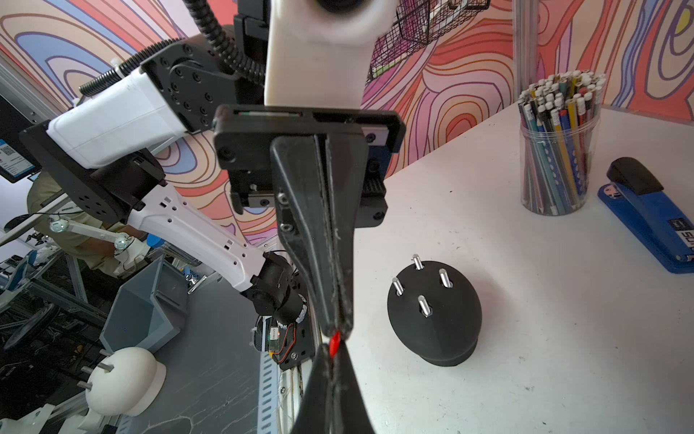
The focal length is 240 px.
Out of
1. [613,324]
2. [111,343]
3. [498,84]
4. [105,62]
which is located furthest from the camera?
[498,84]

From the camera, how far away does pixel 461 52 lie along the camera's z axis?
61.8 cm

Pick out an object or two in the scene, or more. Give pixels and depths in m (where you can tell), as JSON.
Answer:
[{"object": "blue stapler", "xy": [649, 214]}, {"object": "single red screw protection sleeve", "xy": [334, 343], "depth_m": 0.088}]

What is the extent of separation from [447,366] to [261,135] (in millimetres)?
368

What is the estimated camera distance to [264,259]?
0.44 metres

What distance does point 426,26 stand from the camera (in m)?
0.44

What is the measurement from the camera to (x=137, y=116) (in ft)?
0.80

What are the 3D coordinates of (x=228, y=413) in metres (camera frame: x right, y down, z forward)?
(-0.190, 0.326, 0.431)

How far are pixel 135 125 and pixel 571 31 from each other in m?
0.84

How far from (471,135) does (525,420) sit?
0.60 metres

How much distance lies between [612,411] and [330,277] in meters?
0.36

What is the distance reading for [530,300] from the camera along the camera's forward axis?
344 mm

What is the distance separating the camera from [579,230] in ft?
1.24

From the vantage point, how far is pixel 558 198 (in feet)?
1.29

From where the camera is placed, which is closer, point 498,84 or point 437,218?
point 437,218

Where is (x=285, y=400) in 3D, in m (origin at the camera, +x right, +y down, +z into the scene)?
(-0.081, 0.283, 0.399)

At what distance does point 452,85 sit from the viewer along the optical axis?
659 mm

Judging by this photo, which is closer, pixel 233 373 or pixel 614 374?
pixel 614 374
